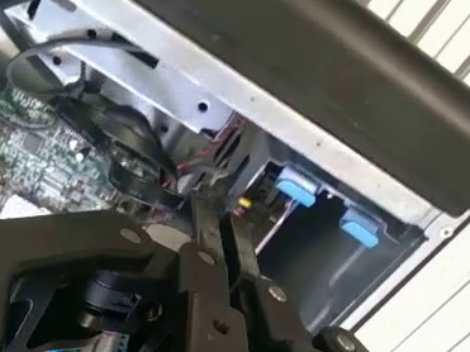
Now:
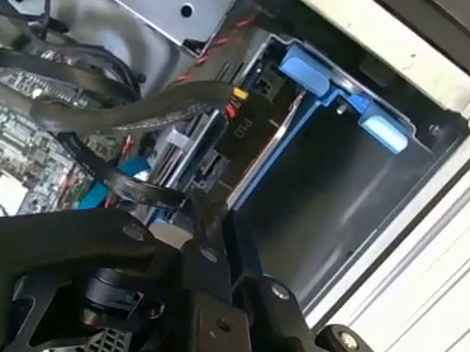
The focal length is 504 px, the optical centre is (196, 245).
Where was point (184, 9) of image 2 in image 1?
[201, 105]
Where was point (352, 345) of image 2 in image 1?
on the gripper
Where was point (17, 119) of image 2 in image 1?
[56, 165]
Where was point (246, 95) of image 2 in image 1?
[249, 204]
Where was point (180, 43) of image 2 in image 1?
[198, 131]
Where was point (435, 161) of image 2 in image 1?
[401, 252]
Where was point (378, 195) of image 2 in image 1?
[359, 266]
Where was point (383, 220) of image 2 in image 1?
[360, 293]
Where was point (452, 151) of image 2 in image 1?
[413, 249]
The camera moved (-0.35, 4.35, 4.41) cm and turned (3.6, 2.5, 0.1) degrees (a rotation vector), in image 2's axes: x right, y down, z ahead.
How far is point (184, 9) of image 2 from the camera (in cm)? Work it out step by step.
In image 1: (201, 105)
Lens distortion: small
Corrected for the turn = (201, 105) rotated by (-3.6, -2.5, -0.1) degrees = (179, 139)
Parallax in y = 139 - 9 = 130 px
Pixels from centre = 139 - 245 = -106 px
Depth = (focal length * move down - pixels from centre * move ahead) / parallax = (504 * 4.35 - (-106) * 4.41) / 130 = (2192.4 - (-467.46)) / 130 = 2659.86 / 130 = 20.5 cm
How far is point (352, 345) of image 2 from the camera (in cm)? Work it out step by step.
In image 1: it moves with the camera, so can't triangulate
Depth ~ 11.8 cm
